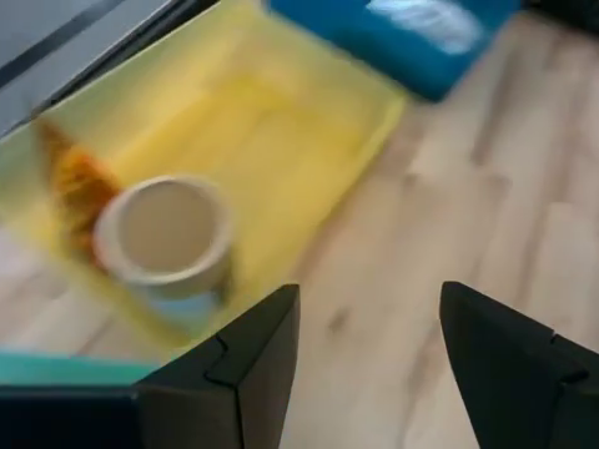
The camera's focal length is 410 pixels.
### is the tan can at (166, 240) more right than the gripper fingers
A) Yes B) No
B)

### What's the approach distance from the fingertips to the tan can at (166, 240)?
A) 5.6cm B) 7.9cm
B)

